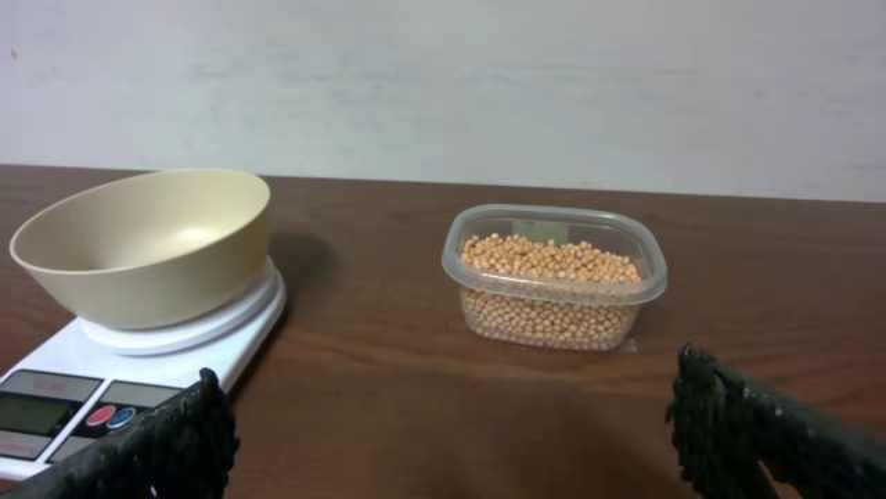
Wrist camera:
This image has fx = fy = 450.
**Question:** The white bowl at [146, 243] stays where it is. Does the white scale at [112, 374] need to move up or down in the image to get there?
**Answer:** up

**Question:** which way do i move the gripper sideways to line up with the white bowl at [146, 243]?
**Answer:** left

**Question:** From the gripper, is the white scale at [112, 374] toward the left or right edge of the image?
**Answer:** left

